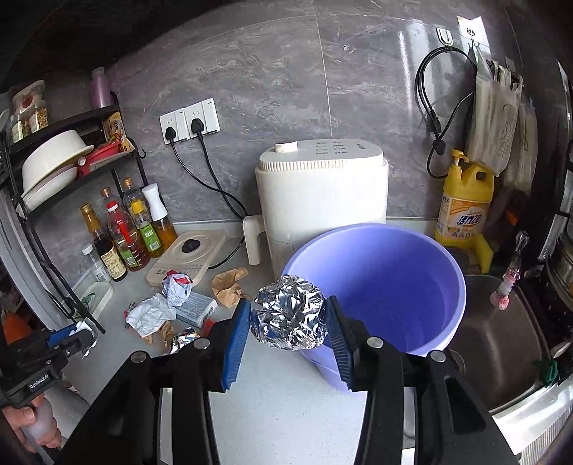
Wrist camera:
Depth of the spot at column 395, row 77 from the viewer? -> around 321 millimetres
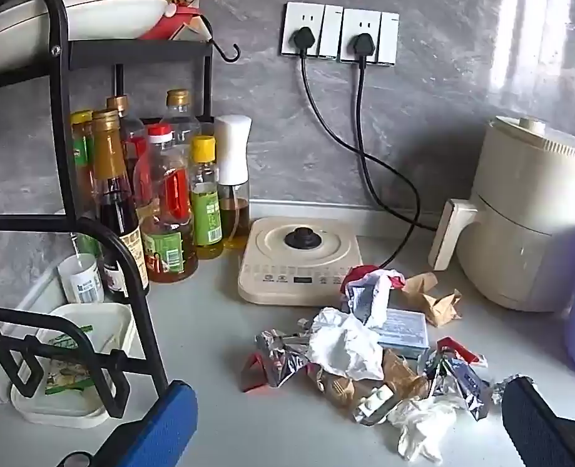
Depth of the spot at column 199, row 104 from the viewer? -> around 596 millimetres
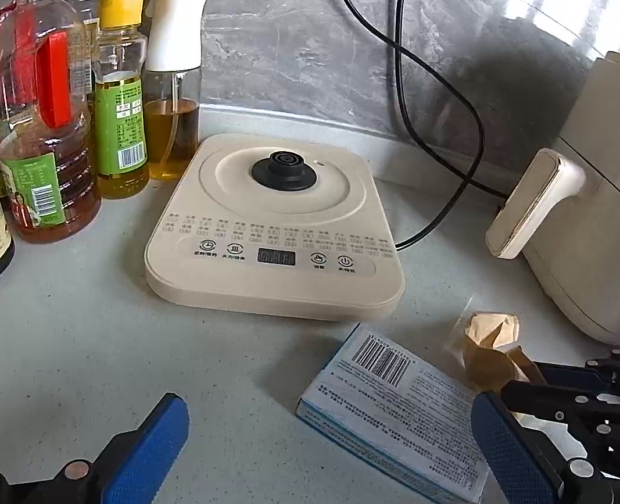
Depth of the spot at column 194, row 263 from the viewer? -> around 209 millimetres
